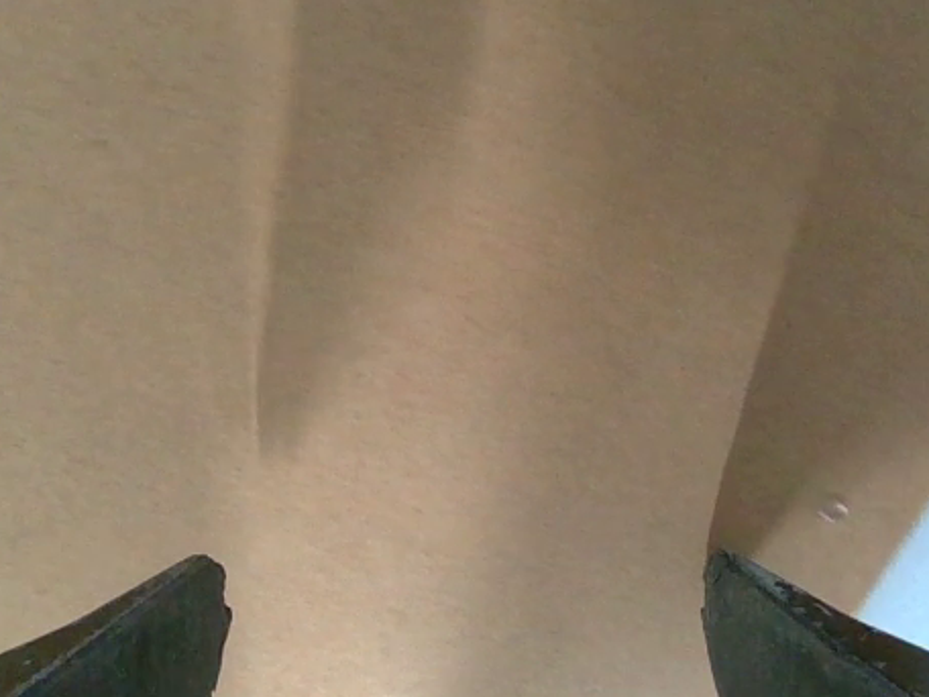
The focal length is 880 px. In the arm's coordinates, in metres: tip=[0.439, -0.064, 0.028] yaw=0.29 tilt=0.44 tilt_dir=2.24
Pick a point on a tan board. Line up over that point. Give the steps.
Tan board: pixel (471, 282)
Spot straight below the gripper: (472, 538)
Error right in the image ≈ -0.001 m
Error up in the image ≈ 0.047 m
Image right, in the arm's axes = (cos(yaw), sin(yaw)) = (cos(0.29), sin(0.29)) = (0.958, 0.286)
Image up, in the arm's axes = (-sin(yaw), cos(yaw)) = (-0.286, 0.958)
Move = error right × image right + error up × image up = -0.001 × (0.958, 0.286) + 0.047 × (-0.286, 0.958) = (-0.014, 0.045) m
Goal = tip + move = (0.439, -0.064) + (-0.014, 0.045) = (0.425, -0.019) m
Length of the move = √((-0.014)² + 0.045²) = 0.047 m
Lined up before the move (within 0.02 m)? 0.047 ≥ 0.02, so no
